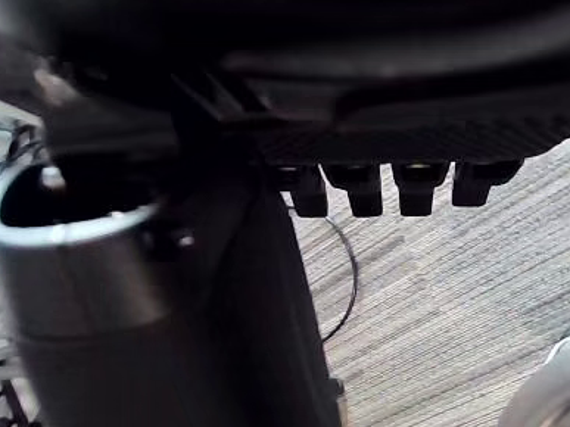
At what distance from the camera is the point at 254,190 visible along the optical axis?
0.061m

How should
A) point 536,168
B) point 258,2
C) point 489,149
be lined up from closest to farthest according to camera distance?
point 258,2 < point 489,149 < point 536,168

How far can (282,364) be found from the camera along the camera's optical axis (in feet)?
0.190

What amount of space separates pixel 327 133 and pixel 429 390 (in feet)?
1.882

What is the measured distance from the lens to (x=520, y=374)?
483 millimetres

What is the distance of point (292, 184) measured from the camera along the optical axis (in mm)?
93

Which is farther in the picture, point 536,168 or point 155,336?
point 536,168

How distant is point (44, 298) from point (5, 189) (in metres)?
0.015

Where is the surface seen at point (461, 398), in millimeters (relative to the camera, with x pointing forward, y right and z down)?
(520, 223, 237)

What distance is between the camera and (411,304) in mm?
582

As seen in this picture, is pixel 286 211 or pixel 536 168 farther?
pixel 536 168

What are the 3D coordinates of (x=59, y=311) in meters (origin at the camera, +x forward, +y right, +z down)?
(0.047, -0.022, 0.010)

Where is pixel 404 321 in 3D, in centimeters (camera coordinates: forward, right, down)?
(58.4, 16.2, 14.9)

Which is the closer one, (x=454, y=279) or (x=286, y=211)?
(x=286, y=211)

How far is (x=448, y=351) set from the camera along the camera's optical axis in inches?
21.26

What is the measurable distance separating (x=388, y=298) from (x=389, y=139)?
1.879ft

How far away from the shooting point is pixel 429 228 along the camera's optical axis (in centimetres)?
58.5

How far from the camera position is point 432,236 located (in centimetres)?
58.0

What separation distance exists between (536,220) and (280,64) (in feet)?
1.792

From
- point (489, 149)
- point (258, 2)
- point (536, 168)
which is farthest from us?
point (536, 168)

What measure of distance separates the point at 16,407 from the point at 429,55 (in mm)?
1181

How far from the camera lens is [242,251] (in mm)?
56
